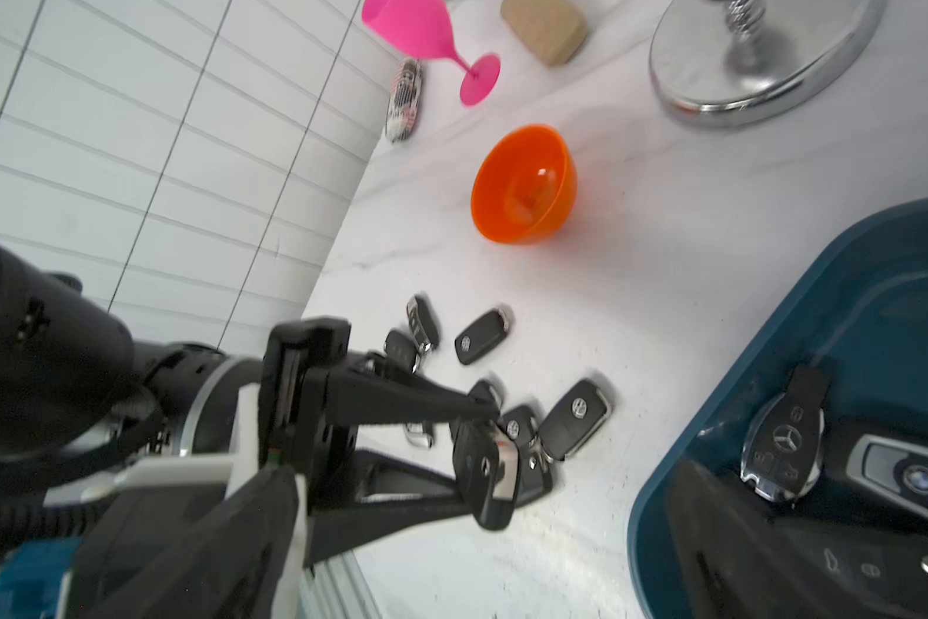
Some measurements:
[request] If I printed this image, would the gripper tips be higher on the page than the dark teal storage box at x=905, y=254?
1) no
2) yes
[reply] 1)
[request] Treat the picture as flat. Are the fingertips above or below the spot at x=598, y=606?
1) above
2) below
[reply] 1)
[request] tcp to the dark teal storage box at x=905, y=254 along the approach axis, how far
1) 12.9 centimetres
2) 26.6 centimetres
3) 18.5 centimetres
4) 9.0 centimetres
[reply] 1)
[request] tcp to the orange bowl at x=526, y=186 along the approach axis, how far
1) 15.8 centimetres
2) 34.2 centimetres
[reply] 2)
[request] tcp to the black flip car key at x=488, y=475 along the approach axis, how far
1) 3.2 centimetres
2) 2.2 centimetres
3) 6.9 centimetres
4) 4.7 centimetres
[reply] 4)
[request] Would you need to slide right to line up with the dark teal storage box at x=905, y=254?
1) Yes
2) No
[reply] 1)
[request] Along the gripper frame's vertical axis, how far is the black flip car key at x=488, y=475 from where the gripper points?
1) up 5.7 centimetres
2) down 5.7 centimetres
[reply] 2)
